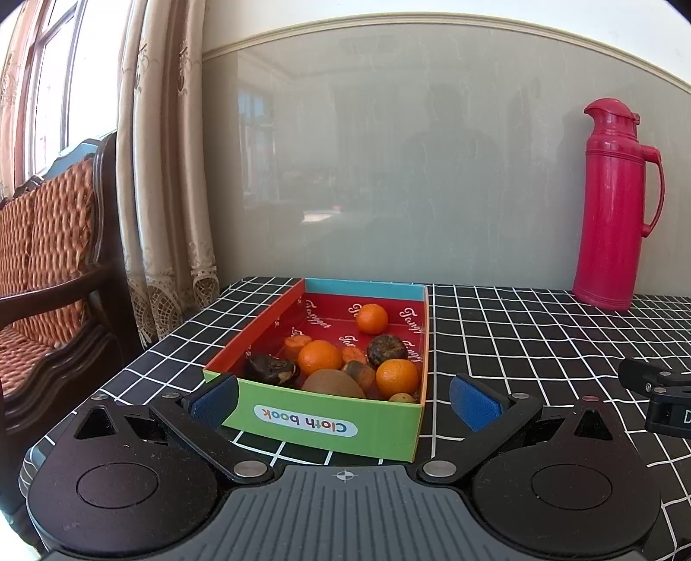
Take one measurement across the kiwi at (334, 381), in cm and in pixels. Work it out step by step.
Real size ≈ 4.0 cm
Opposite edges: (306, 378), (359, 385)
Apparent size = √((359 - 306)² + (385 - 378)²) = 53 px
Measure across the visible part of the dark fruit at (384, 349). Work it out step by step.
Real size ≈ 3.9 cm
Opposite edges: (367, 355), (403, 343)
Apparent size = √((403 - 367)² + (355 - 343)²) = 38 px
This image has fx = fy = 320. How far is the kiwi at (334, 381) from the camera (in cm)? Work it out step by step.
Depth = focal length · real size / apparent size = 320 · 4.0 / 53 = 24.2 cm
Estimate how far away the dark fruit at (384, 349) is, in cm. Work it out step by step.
Depth = focal length · real size / apparent size = 320 · 3.9 / 38 = 32.8 cm
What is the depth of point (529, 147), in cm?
47.3
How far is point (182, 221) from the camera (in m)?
0.593
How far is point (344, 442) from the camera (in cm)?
20.9
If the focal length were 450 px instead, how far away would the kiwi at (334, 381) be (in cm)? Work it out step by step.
Depth = focal length · real size / apparent size = 450 · 4.0 / 53 = 34.0 cm
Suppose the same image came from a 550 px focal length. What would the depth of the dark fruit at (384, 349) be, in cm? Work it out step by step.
Depth = focal length · real size / apparent size = 550 · 3.9 / 38 = 56.4 cm
